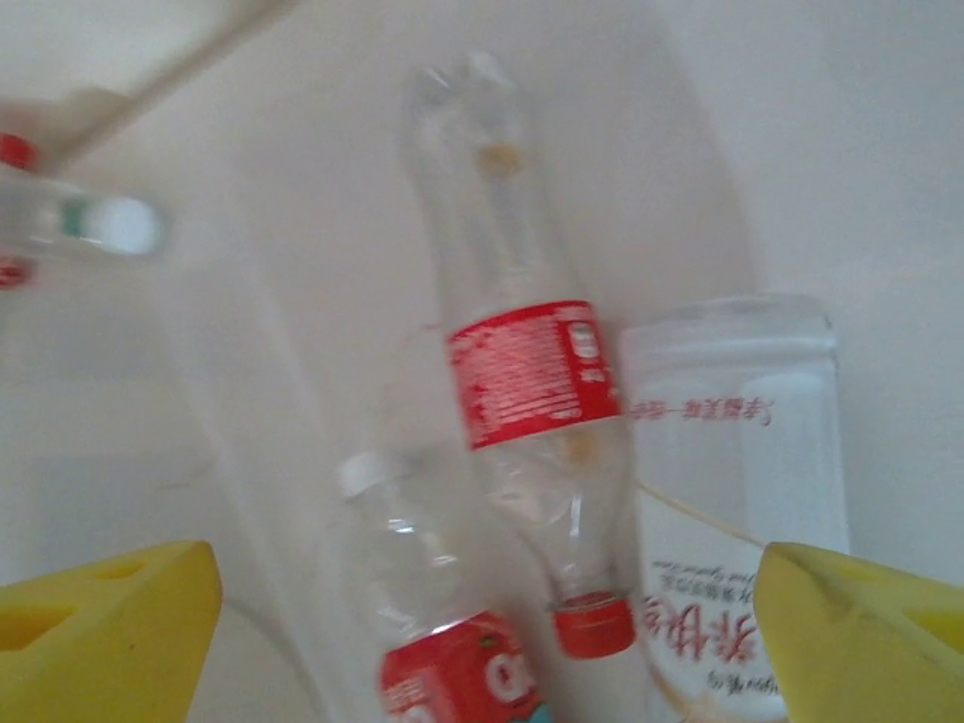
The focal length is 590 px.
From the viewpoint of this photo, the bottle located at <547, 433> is 0.21 meters away.
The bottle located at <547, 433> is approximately 0.06 meters in width.
